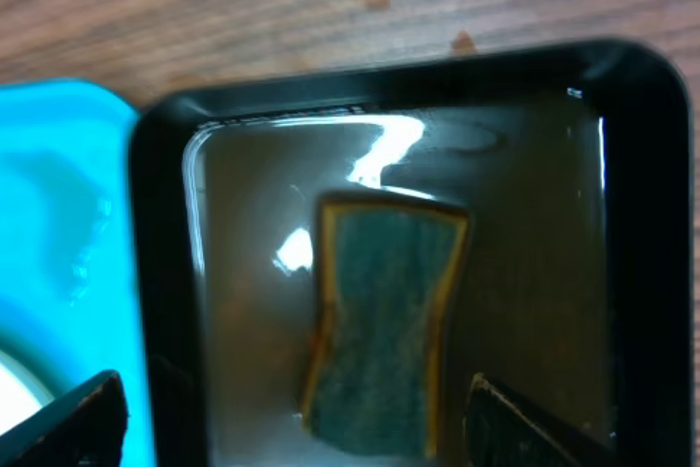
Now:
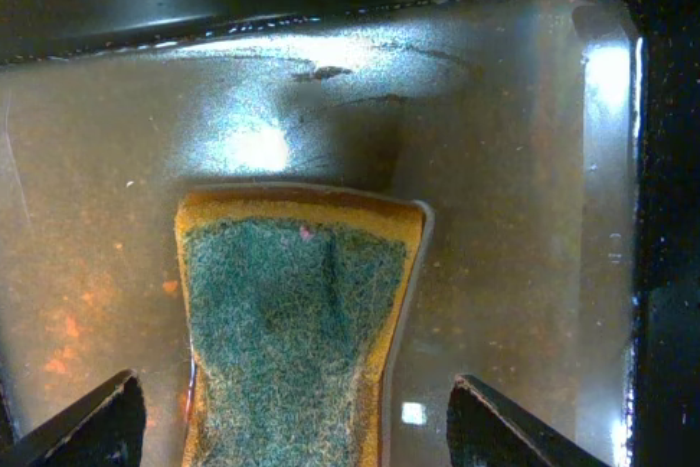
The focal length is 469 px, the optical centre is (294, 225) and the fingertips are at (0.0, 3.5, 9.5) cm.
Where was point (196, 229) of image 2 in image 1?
[340, 213]
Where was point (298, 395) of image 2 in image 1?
[393, 313]
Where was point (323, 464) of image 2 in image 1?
[404, 363]
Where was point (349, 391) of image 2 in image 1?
[423, 318]
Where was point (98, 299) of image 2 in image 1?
[263, 264]
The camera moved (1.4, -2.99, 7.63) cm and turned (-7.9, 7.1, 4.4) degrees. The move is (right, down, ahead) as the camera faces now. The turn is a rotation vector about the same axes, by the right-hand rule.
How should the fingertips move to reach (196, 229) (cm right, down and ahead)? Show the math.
Match in image 1: (340, 213)
Lens distortion: small
With the camera's turn undone = (340, 213) rotated by (7.9, -7.1, -4.4) degrees = (278, 147)
Disparity in x = 278 − 196 = 82 px
Pixels from centre = 278 − 294 = -16 px
Depth = (focal length × move right − pixels from centre × move ahead) ÷ disparity = (469 × 1.4 − (-16) × 7.63) ÷ 82 = (656.6 − (-122.08)) ÷ 82 = 778.68 ÷ 82 = 9.5 cm
Right of the camera = (x − centre x) × depth ÷ focal length = (196 − 294) × 9.5 ÷ 469 = -2.0 cm
Down from the camera = (y − centre y) × depth ÷ focal length = (229 − 225) × 9.5 ÷ 469 = 0.1 cm
Offset = (right, down, depth) − fingertips = (-2.0, 0.1, 9.5) − (0.0, 3.5, 9.5) = (-2.0, -3.4, 0.0) cm
Between the fingers? no
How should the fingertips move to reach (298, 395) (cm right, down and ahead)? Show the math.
Match in image 1: (393, 313)
Lens distortion: small
With the camera's turn undone = (393, 313) rotated by (7.9, -7.1, -4.4) degrees = (336, 241)
Disparity in y = 241 − 395 = -154 px
Pixels from centre = 241 − 225 = 16 px
Depth = (focal length × move down − pixels from centre × move ahead) ÷ disparity = (469 × (-2.99) − 16 × 7.63) ÷ (-154) = (-1402.31 − 122.08) ÷ (-154) = -1524.39 ÷ (-154) = 9.9 cm
Right of the camera = (x − centre x) × depth ÷ focal length = (298 − 294) × 9.9 ÷ 469 = 0.1 cm
Down from the camera = (y − centre y) × depth ÷ focal length = (395 − 225) × 9.9 ÷ 469 = 3.6 cm
Offset = (right, down, depth) − fingertips = (0.1, 3.6, 9.9) − (0.0, 3.5, 9.5) = (0.1, 0.1, 0.4) cm
Between the fingers? yes
